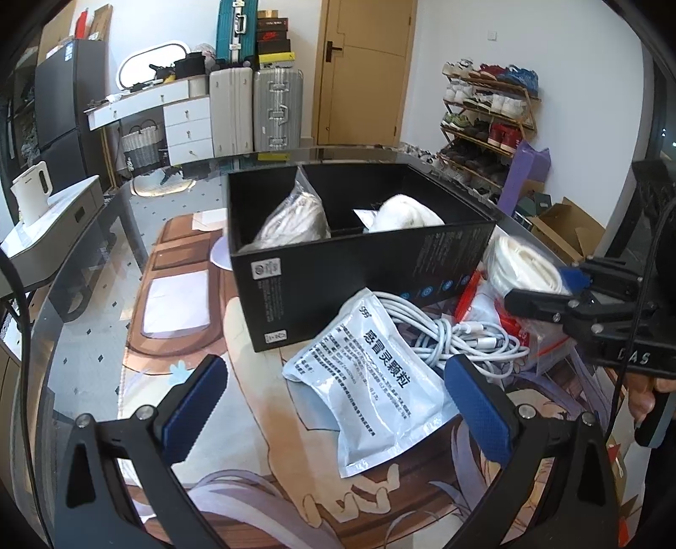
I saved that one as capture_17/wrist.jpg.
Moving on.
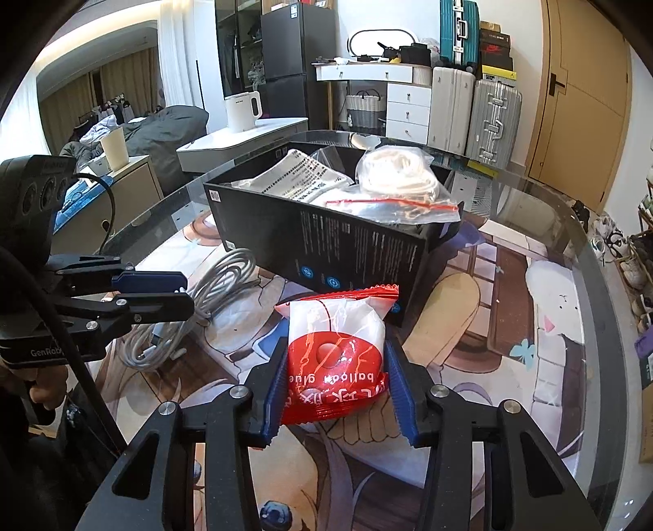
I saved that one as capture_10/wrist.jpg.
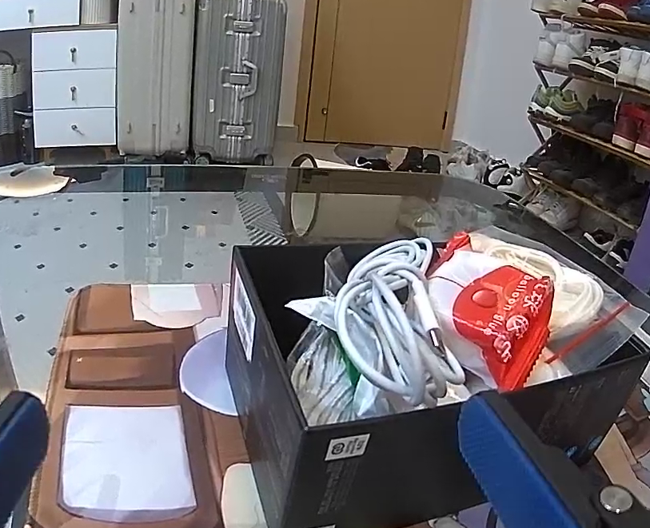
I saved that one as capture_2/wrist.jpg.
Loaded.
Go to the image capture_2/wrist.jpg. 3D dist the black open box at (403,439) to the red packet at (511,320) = 6.8 centimeters
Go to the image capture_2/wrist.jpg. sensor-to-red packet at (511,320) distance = 18.0 centimeters
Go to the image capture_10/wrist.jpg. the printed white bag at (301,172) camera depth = 19.1 centimeters
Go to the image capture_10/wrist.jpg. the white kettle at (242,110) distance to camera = 100.3 centimeters
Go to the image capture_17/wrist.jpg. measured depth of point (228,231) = 11.6 centimeters
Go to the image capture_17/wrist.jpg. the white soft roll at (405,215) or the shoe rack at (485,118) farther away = the shoe rack
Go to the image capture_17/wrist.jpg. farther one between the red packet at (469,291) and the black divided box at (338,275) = the red packet
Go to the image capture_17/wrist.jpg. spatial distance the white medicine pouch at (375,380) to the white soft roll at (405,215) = 9.7 centimeters
